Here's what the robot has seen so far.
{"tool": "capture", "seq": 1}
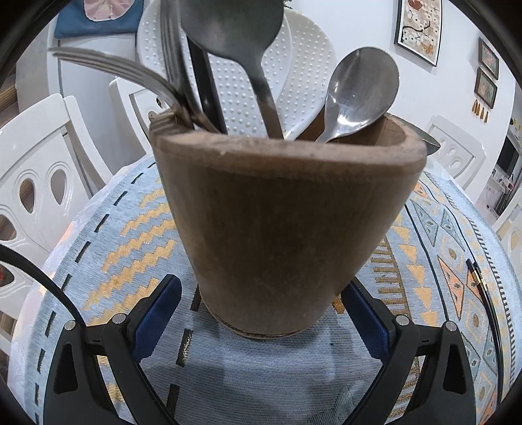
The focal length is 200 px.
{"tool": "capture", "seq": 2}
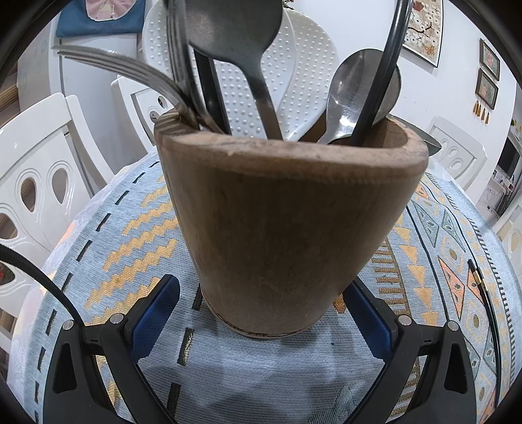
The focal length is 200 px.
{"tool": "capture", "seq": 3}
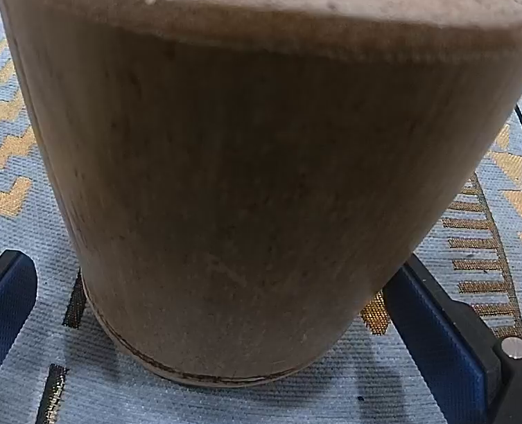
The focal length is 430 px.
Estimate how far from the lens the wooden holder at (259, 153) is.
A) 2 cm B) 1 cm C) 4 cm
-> C)
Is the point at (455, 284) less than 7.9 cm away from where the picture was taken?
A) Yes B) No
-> B)
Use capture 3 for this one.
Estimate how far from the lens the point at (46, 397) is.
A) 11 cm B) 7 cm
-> A)
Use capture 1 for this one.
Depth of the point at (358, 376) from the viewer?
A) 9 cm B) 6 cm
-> A)
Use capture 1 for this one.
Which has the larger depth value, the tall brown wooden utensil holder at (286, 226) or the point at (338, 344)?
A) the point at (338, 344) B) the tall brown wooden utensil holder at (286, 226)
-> A)
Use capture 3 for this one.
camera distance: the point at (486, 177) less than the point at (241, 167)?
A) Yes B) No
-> B)
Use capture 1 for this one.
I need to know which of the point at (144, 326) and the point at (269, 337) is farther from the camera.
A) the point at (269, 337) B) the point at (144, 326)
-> A)
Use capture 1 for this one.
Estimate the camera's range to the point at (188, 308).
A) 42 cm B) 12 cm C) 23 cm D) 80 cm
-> B)
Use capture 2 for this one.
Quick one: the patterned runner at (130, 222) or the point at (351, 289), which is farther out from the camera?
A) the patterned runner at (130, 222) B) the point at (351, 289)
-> A)
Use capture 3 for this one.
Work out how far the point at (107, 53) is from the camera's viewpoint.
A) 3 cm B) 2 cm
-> A)
